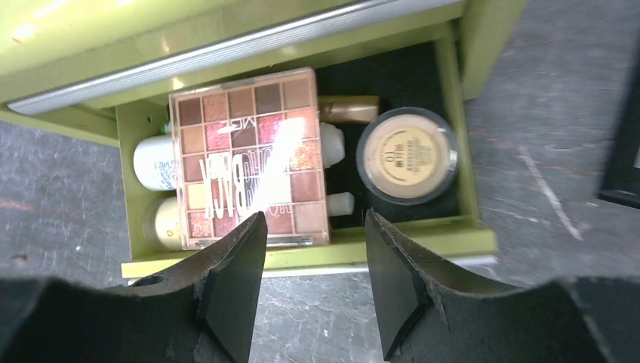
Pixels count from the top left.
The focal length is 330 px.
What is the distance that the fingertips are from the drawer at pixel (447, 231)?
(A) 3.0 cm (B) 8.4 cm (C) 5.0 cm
(B) 8.4 cm
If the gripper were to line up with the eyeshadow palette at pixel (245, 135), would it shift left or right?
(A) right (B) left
(B) left
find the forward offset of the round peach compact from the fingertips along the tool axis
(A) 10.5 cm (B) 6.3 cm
(B) 6.3 cm
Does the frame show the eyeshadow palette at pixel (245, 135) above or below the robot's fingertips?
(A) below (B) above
(B) above
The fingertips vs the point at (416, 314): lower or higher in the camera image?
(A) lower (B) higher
(B) higher
